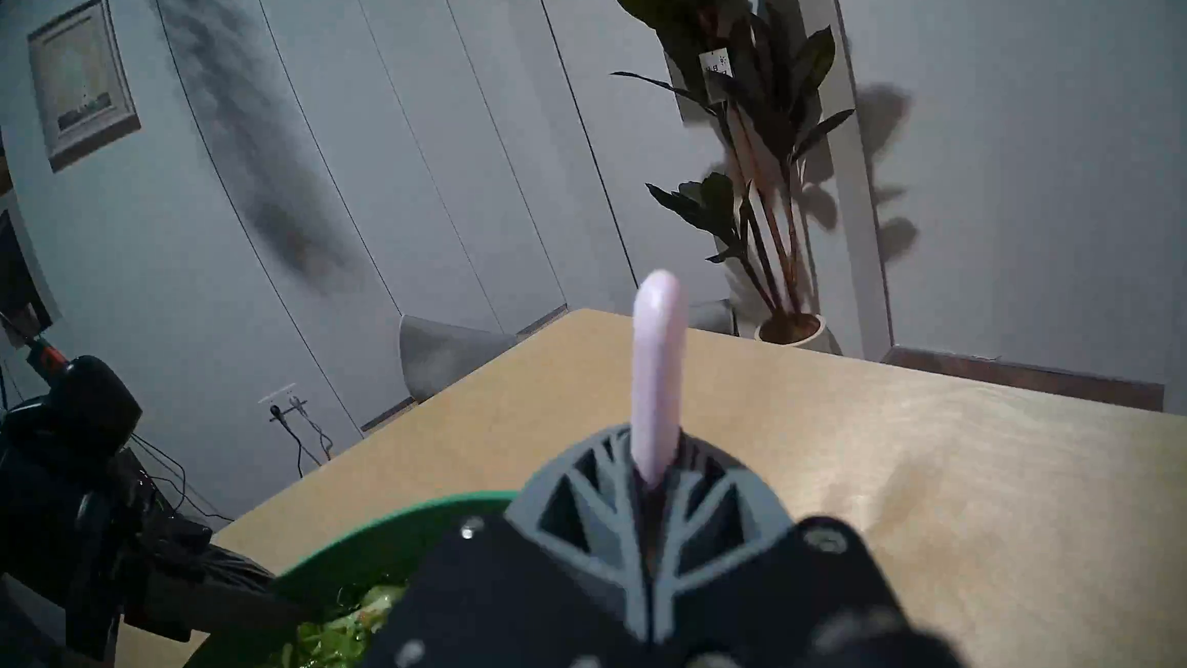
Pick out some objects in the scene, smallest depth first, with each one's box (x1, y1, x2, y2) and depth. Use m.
- gray chair: [689, 299, 739, 336]; 1.859 m
- gray chair: [399, 315, 518, 402]; 2.163 m

